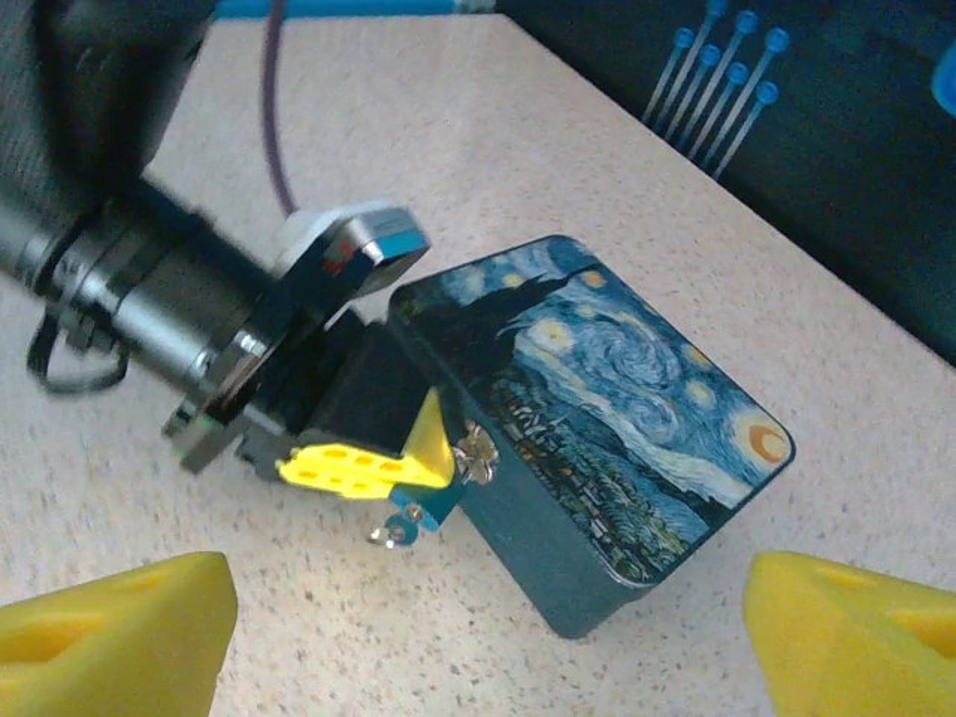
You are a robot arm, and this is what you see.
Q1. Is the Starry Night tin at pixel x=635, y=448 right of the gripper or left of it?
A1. right

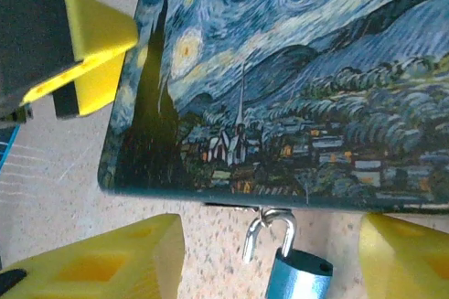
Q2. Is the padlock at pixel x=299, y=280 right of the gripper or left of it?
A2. right

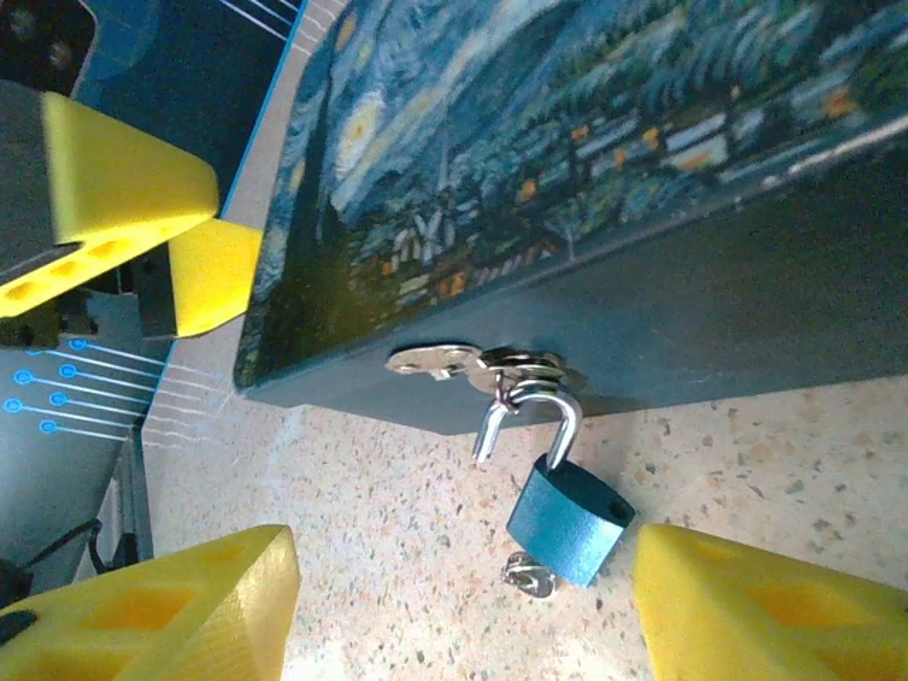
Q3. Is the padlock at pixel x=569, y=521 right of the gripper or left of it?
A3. right

